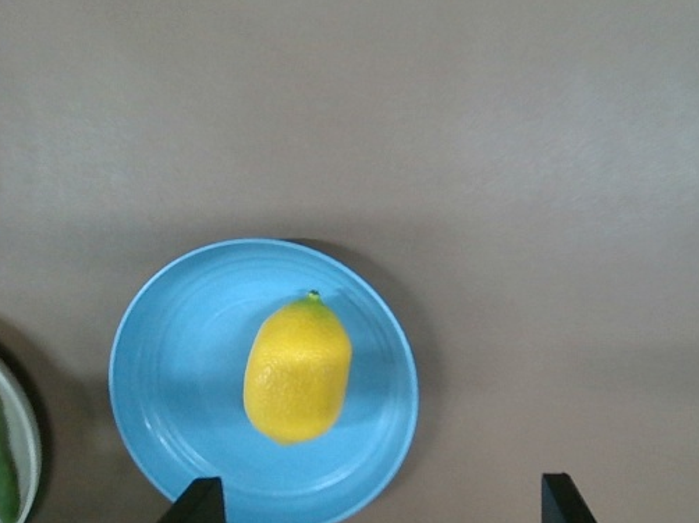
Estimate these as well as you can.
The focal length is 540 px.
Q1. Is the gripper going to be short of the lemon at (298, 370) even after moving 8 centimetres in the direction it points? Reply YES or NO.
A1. YES

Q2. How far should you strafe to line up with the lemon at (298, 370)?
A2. left 5.5 centimetres

